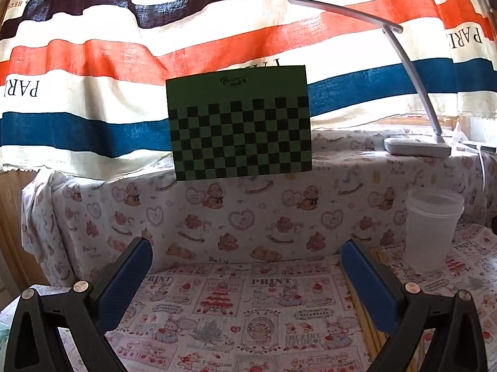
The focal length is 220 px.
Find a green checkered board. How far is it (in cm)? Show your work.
Position in the image: (253, 137)
Edge pixels: (172, 144), (310, 132)
Size in the image = sqrt((310 - 172)^2 + (144 - 132)^2) = 139 px
Physical size ≈ 17.1 cm
Depth = focal length * physical size / size in the image = 220 * 17.1 / 139 = 27.1 cm
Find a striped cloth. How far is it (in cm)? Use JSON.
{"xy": [108, 16], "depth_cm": 24.1}
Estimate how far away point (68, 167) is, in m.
0.292
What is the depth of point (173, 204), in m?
0.305
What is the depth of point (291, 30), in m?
0.376
